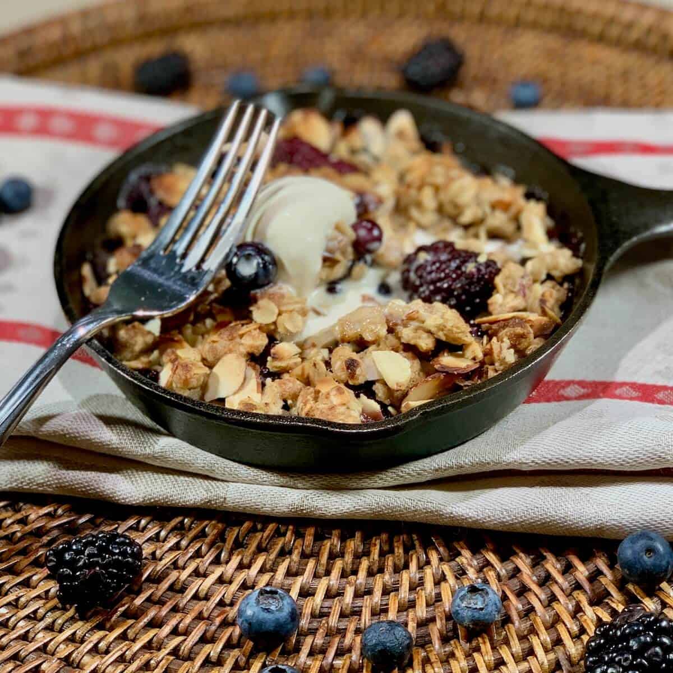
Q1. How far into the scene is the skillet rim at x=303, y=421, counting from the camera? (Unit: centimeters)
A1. 37.6 centimeters.

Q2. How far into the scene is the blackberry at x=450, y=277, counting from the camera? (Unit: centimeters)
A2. 41.8 centimeters.

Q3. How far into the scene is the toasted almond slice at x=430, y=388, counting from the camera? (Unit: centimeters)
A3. 39.6 centimeters.

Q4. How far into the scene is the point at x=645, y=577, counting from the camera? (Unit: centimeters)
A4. 37.6 centimeters.

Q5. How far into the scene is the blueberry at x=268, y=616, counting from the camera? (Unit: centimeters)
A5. 36.5 centimeters.

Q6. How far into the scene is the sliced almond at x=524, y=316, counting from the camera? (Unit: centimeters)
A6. 40.7 centimeters.

